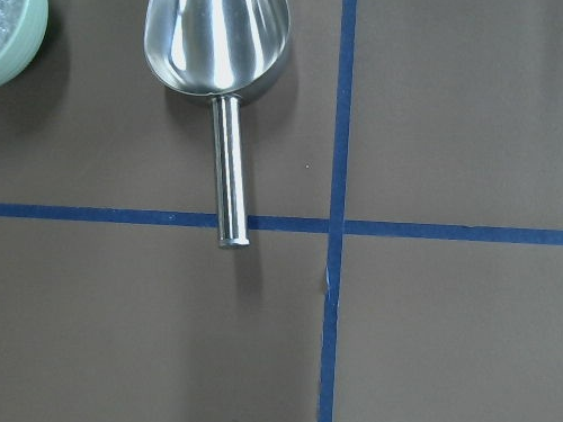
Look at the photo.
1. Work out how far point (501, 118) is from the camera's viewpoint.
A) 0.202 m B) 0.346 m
B
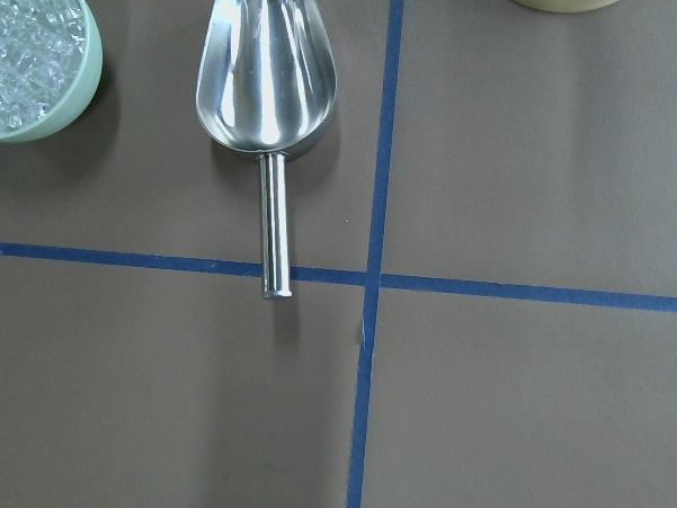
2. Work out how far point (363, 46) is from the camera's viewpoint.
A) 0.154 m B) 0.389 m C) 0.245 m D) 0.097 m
B
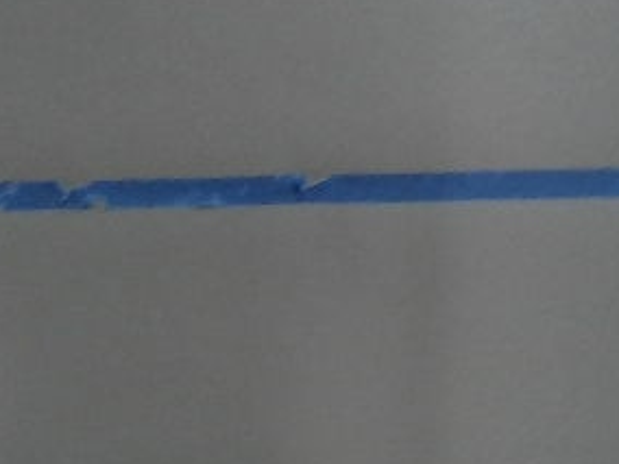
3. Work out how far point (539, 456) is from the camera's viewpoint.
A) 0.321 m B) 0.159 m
A
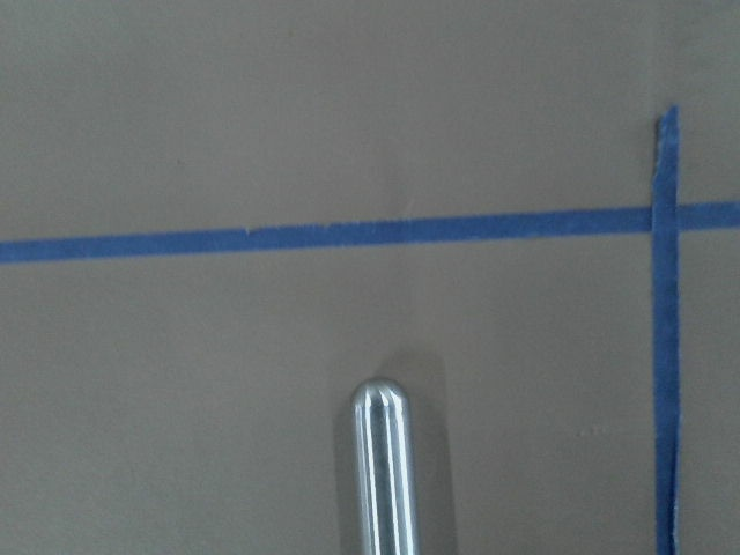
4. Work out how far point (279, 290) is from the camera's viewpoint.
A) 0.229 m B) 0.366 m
A
